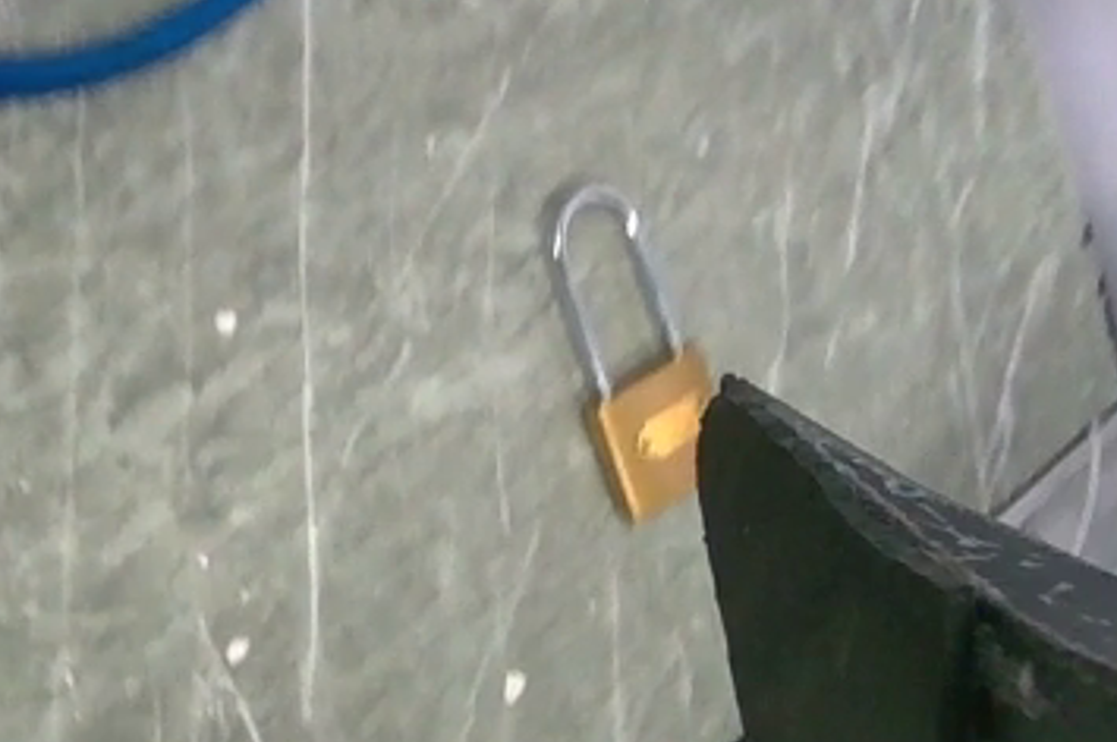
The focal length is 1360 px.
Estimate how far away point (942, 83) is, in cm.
63.6
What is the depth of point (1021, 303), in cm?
65.4
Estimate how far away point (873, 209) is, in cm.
59.3
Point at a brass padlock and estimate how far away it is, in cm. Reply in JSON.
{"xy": [643, 416], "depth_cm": 48.3}
